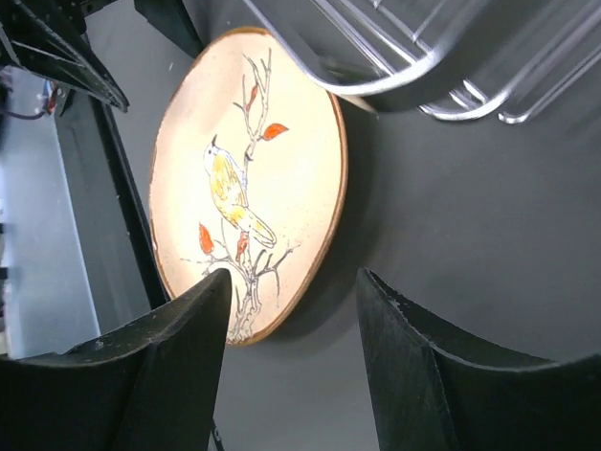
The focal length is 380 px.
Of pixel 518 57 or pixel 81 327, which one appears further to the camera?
pixel 81 327

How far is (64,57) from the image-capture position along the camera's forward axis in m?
0.255

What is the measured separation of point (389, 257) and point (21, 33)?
0.277 metres

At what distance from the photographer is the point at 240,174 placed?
255 mm

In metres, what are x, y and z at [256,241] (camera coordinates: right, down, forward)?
(-0.028, 0.010, 0.242)

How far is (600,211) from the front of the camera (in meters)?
0.131

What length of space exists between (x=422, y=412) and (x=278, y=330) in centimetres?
17.1

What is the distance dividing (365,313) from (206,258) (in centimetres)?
17.0

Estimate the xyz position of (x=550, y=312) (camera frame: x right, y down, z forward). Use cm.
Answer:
(9.5, 3.3, 13.9)

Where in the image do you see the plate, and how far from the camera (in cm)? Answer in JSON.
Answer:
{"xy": [245, 178], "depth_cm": 25.2}

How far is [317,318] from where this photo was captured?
0.217m

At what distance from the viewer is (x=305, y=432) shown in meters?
0.219

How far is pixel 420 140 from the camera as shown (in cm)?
17.9

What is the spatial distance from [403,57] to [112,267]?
371mm

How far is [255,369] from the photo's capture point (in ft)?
0.824

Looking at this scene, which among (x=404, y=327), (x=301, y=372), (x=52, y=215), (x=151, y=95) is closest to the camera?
(x=404, y=327)

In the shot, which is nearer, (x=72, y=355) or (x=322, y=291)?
(x=72, y=355)

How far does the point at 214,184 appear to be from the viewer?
27.6 cm
